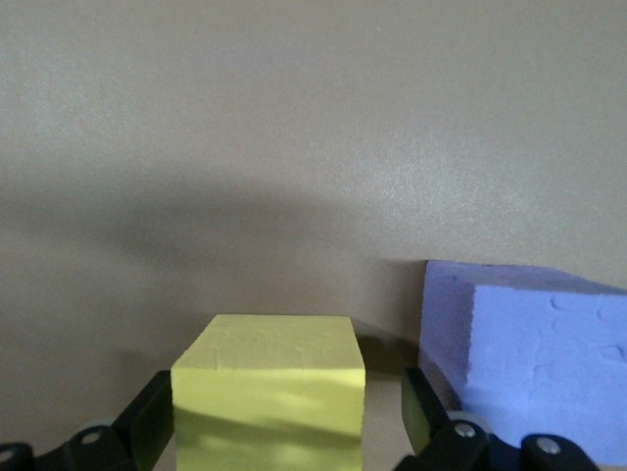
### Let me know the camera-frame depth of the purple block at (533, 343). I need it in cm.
12.1 cm

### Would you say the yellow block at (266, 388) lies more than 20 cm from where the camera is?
no

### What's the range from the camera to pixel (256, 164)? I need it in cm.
17.4 cm

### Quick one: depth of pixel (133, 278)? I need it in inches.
7.0 in

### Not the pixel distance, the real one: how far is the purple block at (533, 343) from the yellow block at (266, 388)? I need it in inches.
3.4 in

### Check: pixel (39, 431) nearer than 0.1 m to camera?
no

